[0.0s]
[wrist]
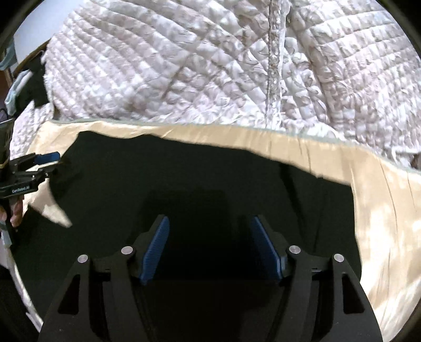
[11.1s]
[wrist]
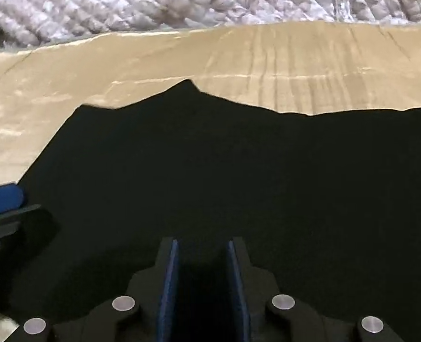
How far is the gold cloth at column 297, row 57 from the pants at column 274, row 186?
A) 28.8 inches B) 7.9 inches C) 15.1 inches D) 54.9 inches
B) 7.9 inches
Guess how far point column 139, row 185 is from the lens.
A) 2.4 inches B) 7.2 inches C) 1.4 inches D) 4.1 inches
B) 7.2 inches
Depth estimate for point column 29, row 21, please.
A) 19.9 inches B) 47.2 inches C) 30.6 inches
A) 19.9 inches
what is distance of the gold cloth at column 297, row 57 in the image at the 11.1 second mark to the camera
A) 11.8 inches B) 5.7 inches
A) 11.8 inches
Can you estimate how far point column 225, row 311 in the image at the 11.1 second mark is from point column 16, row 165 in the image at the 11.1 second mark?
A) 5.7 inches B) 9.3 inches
B) 9.3 inches
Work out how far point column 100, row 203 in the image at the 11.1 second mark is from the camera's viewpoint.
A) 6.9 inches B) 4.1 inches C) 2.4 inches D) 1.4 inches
A) 6.9 inches
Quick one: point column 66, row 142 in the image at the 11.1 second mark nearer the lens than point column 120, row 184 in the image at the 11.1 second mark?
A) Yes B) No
B) No
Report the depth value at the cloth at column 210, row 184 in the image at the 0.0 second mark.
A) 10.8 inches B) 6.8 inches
B) 6.8 inches
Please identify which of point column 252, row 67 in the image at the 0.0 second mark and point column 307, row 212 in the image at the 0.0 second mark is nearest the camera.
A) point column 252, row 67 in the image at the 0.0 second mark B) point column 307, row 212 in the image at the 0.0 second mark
B) point column 307, row 212 in the image at the 0.0 second mark
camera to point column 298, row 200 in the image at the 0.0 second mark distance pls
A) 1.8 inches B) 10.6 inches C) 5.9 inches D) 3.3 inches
C) 5.9 inches
